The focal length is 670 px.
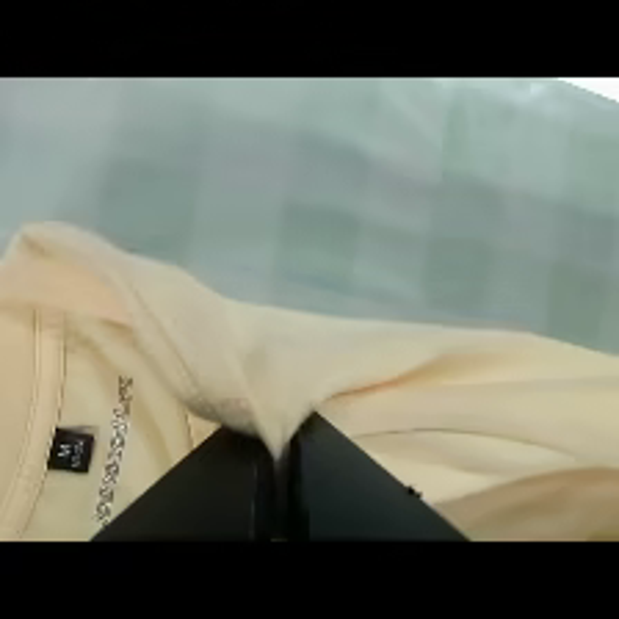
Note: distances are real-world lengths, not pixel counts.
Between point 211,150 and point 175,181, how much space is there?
21 millimetres

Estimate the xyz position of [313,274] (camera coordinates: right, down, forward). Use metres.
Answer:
(0.012, -0.021, 0.307)

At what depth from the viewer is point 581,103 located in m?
0.363

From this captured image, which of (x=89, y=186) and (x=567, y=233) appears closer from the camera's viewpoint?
(x=89, y=186)

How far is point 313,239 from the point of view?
1.006 ft

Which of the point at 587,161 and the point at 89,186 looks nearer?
the point at 89,186

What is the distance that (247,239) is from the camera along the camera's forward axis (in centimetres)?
29.5

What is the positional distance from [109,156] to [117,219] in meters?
0.026

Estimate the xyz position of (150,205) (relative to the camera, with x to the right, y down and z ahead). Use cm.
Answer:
(-5.8, -4.8, 28.0)

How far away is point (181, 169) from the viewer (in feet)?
0.934

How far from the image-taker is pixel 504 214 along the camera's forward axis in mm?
344

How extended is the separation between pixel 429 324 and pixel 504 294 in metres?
0.048

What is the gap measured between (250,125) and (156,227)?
0.208 feet

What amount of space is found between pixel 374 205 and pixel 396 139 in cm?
3.5

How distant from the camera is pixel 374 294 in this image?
31.8 centimetres

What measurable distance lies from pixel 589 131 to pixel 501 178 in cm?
6.7

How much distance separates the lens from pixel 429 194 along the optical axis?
0.329m

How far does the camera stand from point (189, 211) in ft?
0.938

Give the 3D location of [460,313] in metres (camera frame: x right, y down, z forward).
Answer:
(0.087, -0.003, 0.335)

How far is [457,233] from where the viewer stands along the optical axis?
1.097 ft
